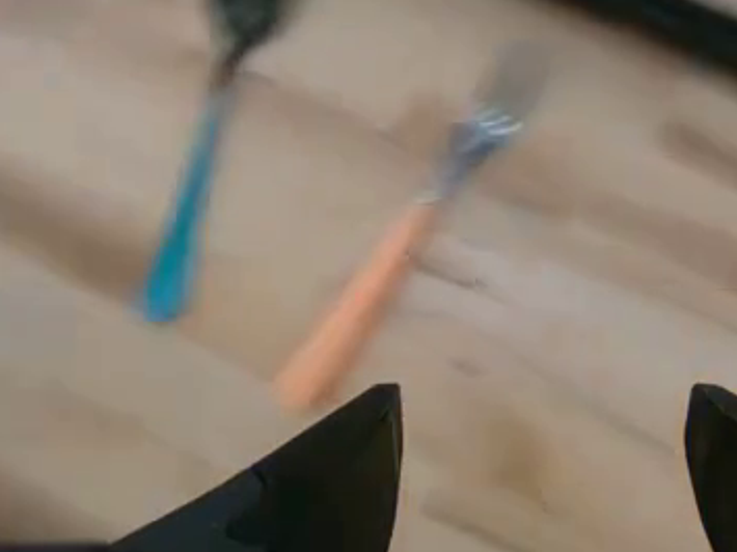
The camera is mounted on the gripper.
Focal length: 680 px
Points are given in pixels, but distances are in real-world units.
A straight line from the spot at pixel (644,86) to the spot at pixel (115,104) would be 263 mm long.
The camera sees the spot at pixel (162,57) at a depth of 362 mm.
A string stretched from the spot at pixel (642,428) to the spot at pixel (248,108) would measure 243 mm.
